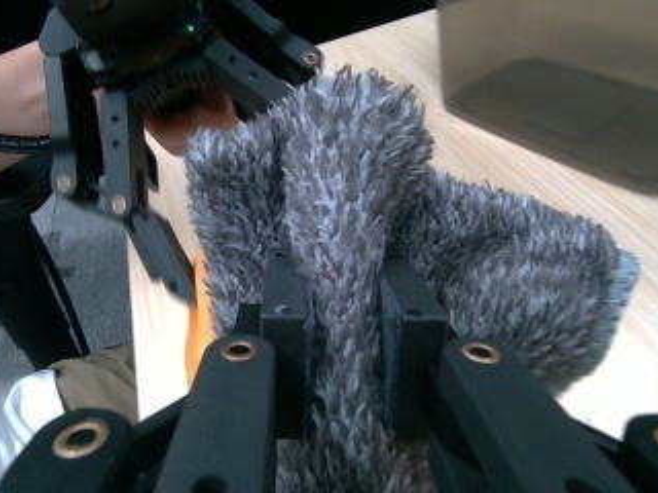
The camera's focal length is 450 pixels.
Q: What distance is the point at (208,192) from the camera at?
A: Approximately 8.8 centimetres.
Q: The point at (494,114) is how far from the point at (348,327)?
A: Approximately 32.7 centimetres.
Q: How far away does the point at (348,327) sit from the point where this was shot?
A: Approximately 7.8 centimetres.
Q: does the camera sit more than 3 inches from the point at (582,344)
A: Yes.
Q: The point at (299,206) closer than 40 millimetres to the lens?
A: No.
